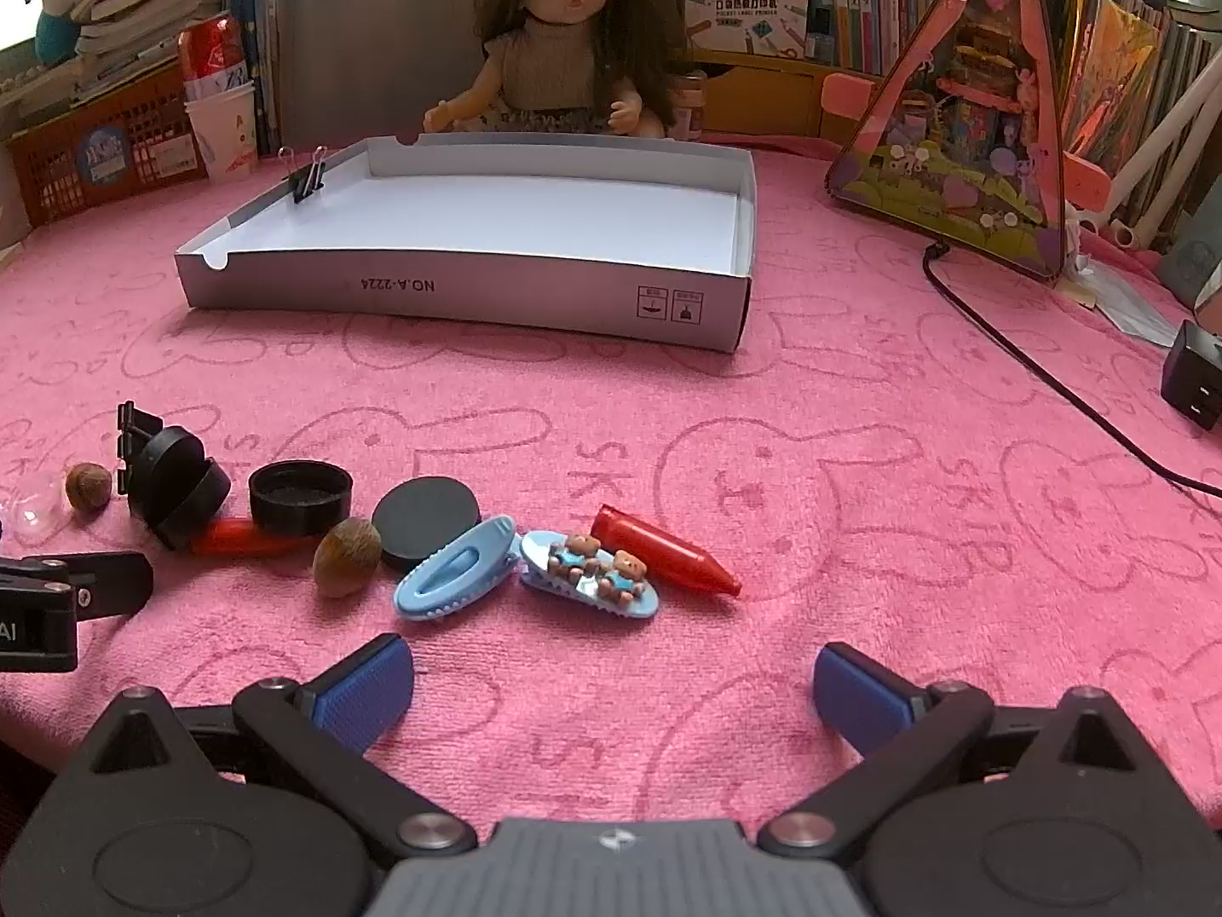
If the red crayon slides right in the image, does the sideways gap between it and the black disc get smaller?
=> no
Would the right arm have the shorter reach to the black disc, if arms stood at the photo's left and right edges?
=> no
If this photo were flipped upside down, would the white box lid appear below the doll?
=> no
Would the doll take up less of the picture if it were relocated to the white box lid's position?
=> no
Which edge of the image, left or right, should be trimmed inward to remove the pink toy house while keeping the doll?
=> right
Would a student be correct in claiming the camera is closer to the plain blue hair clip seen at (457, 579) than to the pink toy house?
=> yes
